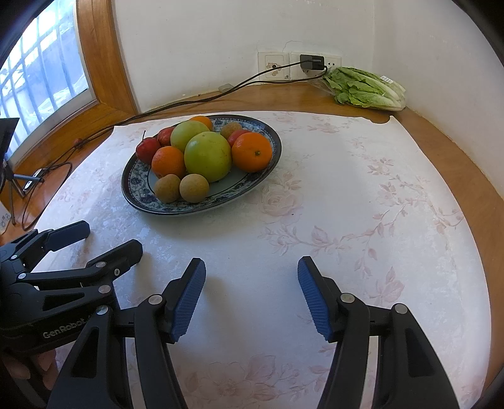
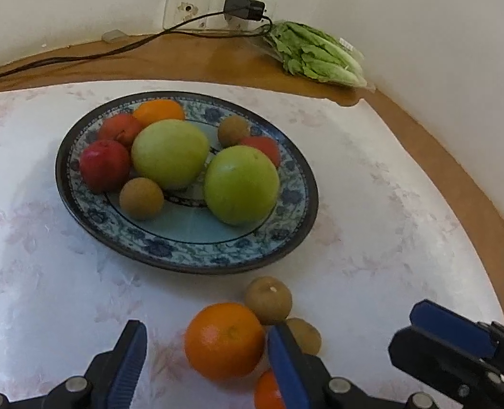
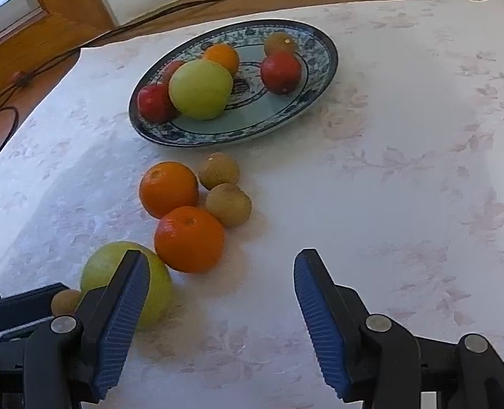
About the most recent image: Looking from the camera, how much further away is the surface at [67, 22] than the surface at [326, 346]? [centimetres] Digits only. 37
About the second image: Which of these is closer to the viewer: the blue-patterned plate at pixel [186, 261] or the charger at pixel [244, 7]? blue-patterned plate
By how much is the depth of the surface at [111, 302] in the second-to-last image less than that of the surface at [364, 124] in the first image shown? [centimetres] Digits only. 13
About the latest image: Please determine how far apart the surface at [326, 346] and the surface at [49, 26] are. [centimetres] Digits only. 61
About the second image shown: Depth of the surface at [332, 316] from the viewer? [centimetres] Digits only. 17
